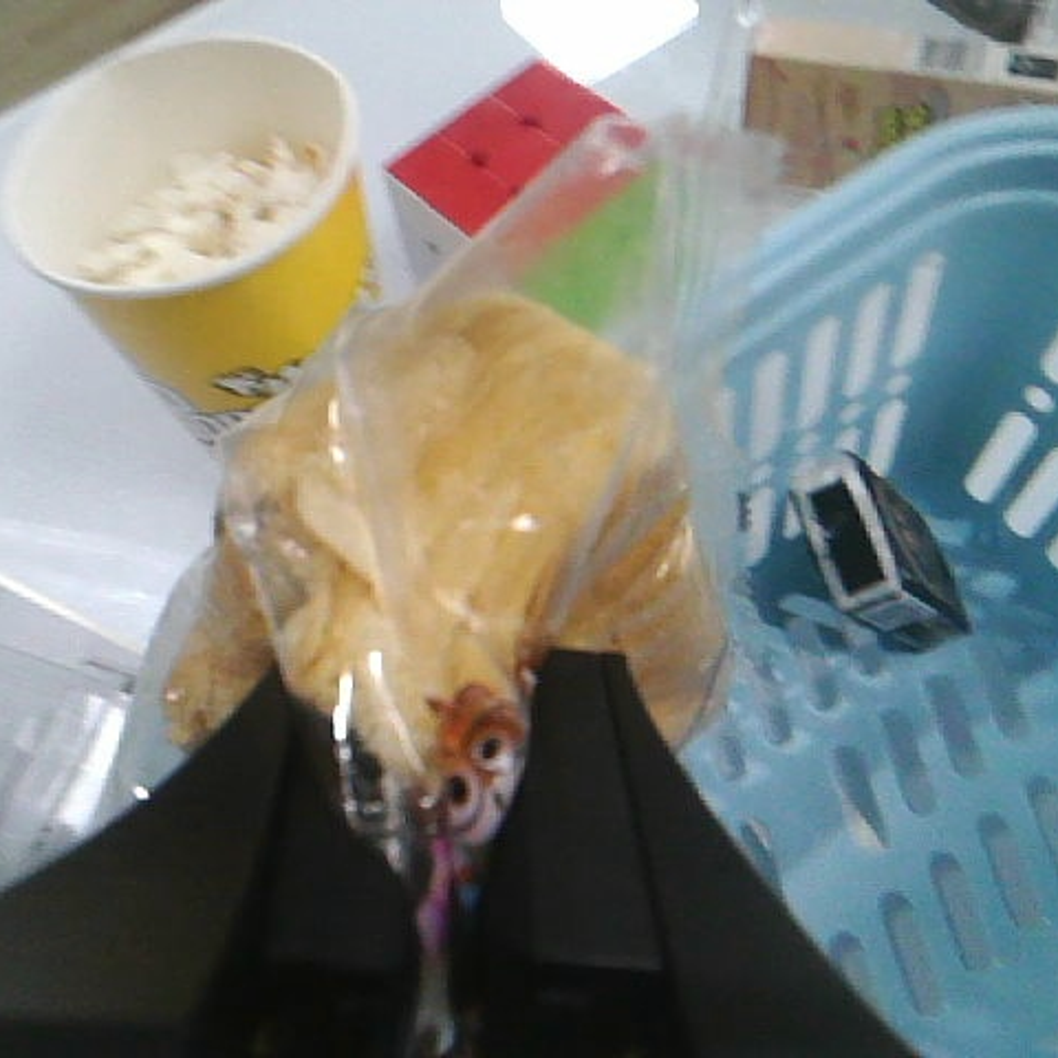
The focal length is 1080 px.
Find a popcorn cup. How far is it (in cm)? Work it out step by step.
Location: (221, 336)
Edges: (93, 320), (341, 76)
Span in pixels = sqrt((341 - 93)**2 + (320 - 76)**2) = 348 px
Physical span ~ 11.5 cm
Depth = focal length * physical span / span in pixels = 1080 * 11.5 / 348 = 35.7 cm
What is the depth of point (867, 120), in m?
0.47
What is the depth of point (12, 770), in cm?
45.1
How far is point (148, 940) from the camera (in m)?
0.07
